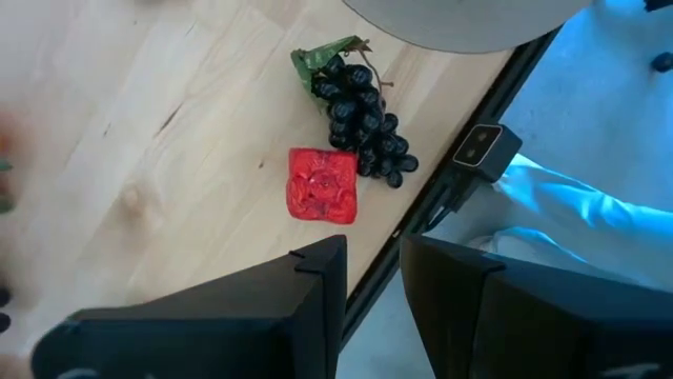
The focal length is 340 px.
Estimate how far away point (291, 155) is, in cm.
26.0
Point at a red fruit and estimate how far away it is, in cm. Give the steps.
Pixel: (321, 191)
Edges: (288, 183), (356, 189)
Size in pixels = √((356 - 288)² + (189 - 183)²) = 68 px
True size ≈ 5.2 cm
Distance from the camera = focal length · true size / size in pixels = 340 · 5.2 / 68 = 26.0 cm
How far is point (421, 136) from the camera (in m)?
0.341
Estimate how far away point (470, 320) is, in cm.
6.9
